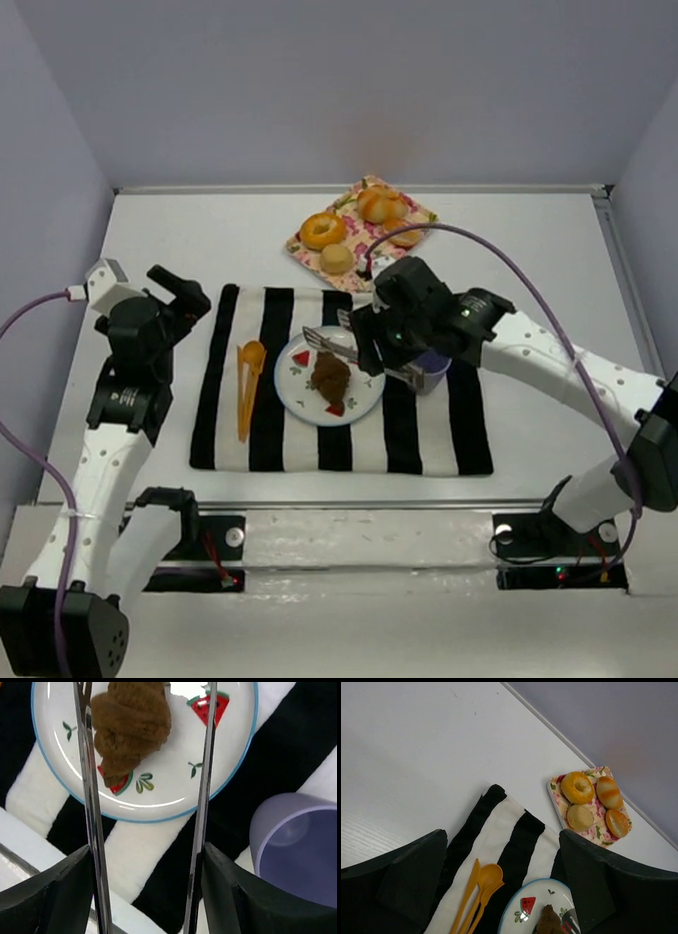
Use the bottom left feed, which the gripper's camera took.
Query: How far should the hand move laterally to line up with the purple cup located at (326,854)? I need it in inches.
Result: It comes to 5.3 in right.
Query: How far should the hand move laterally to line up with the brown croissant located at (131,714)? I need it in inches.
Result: It comes to 0.6 in left.
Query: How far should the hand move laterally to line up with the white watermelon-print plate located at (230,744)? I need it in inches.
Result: It comes to 2.7 in right.
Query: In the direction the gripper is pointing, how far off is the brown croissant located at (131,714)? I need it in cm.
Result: Close to 12.1 cm.
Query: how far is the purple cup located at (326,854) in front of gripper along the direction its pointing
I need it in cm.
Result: The purple cup located at (326,854) is 3.7 cm ahead.
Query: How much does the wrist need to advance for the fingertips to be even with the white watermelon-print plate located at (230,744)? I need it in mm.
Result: Around 128 mm to go.
